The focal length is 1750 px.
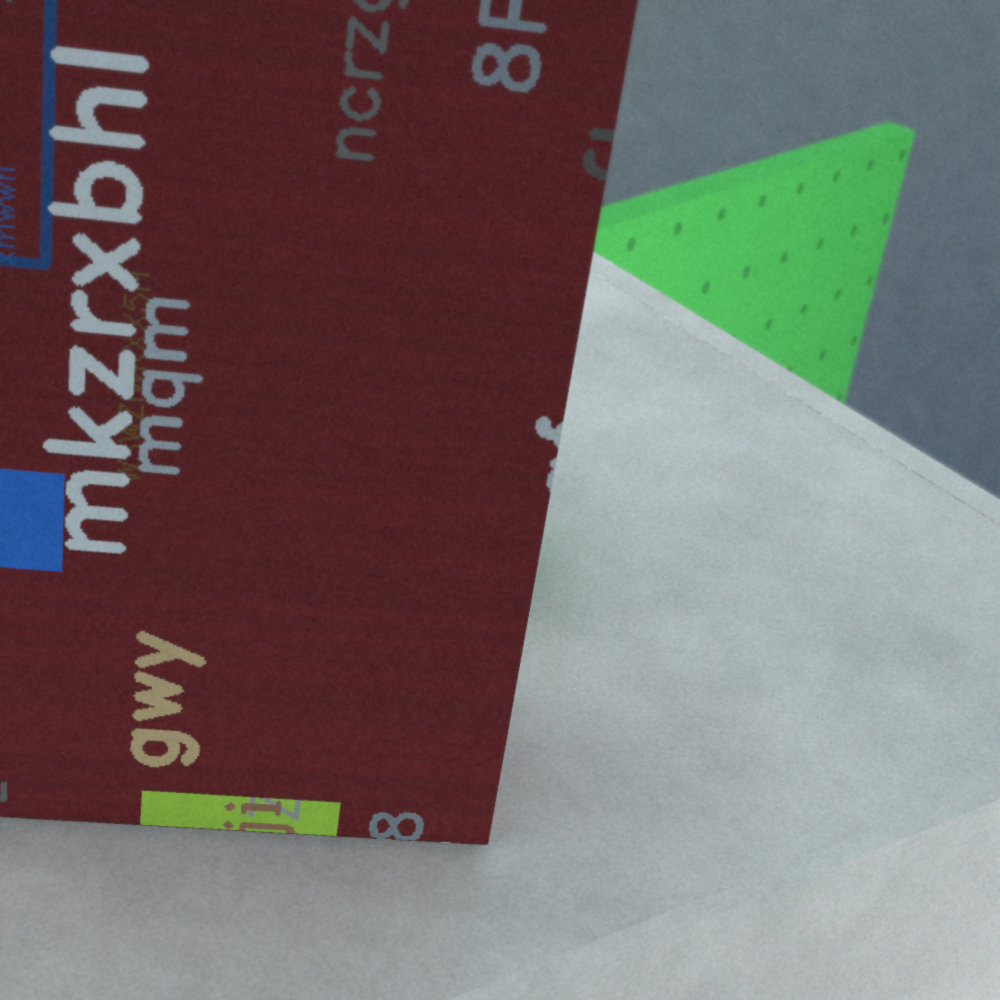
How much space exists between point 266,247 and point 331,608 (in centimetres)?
5.4

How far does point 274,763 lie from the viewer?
25.6 cm

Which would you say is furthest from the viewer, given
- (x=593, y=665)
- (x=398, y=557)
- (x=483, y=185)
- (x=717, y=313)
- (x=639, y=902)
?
(x=717, y=313)

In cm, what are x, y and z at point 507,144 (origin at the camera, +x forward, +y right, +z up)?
(21.3, 0.1, 4.3)

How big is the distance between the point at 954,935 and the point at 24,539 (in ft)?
0.590

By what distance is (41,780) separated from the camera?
0.834 ft

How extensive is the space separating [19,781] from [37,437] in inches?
2.23

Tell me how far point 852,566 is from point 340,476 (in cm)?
16.0

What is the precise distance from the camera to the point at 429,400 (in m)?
0.229

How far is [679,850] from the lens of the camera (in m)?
0.273

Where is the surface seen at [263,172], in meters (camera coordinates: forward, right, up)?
(0.212, -0.029, 0.040)

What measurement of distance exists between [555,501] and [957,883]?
115 mm

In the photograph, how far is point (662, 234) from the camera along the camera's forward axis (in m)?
0.957

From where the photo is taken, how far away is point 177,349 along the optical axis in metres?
0.223

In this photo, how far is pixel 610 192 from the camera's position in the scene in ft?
9.064

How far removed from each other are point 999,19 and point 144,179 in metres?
2.773

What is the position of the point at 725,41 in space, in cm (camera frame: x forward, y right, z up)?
(267.9, 34.5, 70.2)

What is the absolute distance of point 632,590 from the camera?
34.1cm

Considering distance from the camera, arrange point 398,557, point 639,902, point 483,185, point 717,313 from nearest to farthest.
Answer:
1. point 483,185
2. point 398,557
3. point 639,902
4. point 717,313

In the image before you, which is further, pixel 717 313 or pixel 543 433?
pixel 717 313

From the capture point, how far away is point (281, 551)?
23.9cm

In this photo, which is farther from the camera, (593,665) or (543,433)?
(593,665)
